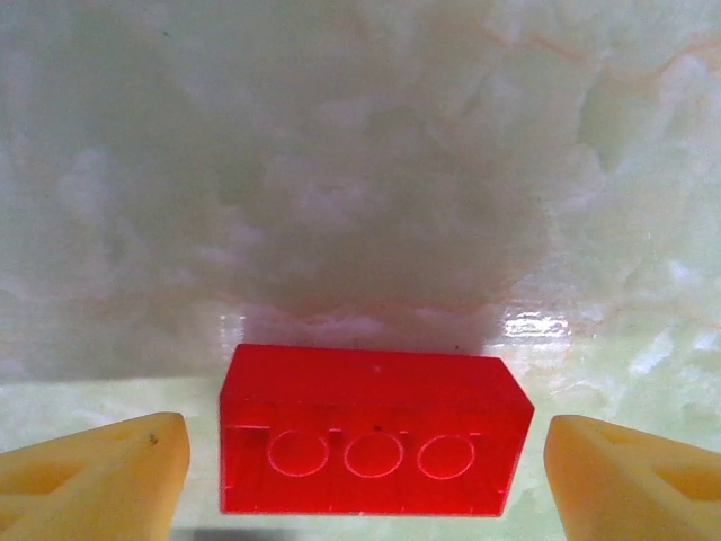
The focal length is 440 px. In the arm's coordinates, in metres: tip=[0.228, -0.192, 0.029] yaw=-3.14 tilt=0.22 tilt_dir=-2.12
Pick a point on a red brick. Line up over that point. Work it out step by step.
Red brick: at (372, 395)
Where the gripper would land: (365, 408)
Error right in the picture ≈ 0.002 m
Error up in the picture ≈ 0.005 m
Picture right, in the arm's axes = (cos(yaw), sin(yaw)) = (cos(-3.14), sin(-3.14)) = (-1.000, -0.002)
Picture up, in the arm's axes = (-sin(yaw), cos(yaw)) = (0.002, -1.000)
Move = error right * picture right + error up * picture up = 0.002 * (-1.000, -0.002) + 0.005 * (0.002, -1.000) = (-0.002, -0.005) m
Goal = tip + move = (0.228, -0.192) + (-0.002, -0.005) = (0.226, -0.197) m
Length of the move = sqrt((-0.002)^2 + (-0.005)^2) = 0.005 m
Lined up before the move (within 0.02 m)? 0.005 < 0.02, so yes
